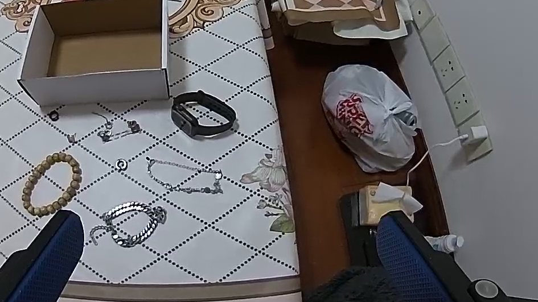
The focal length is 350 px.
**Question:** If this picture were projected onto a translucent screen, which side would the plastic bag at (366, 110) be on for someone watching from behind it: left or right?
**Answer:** left

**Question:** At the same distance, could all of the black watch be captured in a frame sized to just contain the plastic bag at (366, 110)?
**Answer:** yes

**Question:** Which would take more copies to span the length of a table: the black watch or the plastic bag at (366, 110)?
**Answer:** the black watch

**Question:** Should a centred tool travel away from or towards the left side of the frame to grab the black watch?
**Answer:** towards

